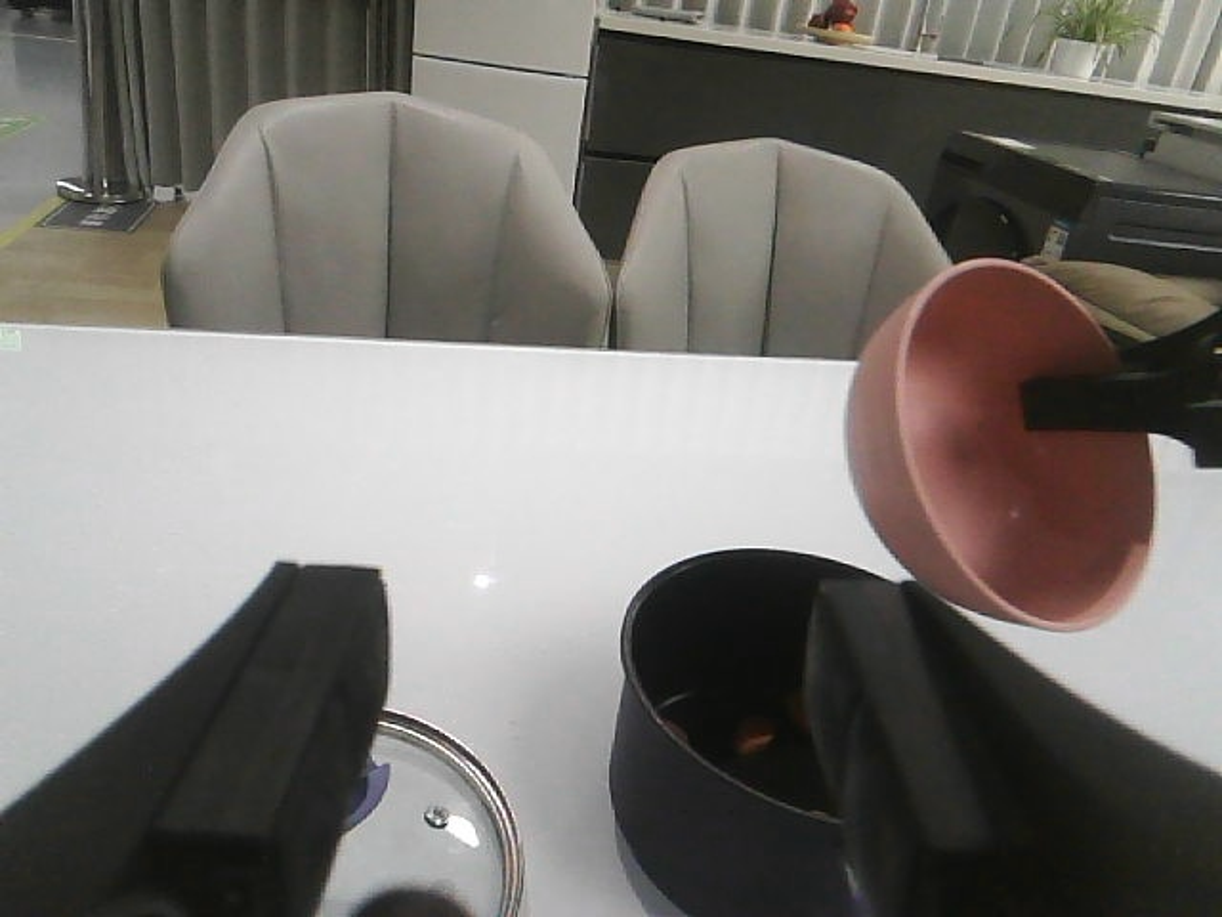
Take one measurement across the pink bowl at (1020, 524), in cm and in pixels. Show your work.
Actual size ≈ 12.9 cm
Opposite edges: (934, 280), (1062, 630)
Size in pixels = √((1062 - 934)² + (630 - 280)²) = 373 px
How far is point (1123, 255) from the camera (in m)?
1.983
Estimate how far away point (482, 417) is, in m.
0.765
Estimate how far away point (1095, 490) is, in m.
0.369
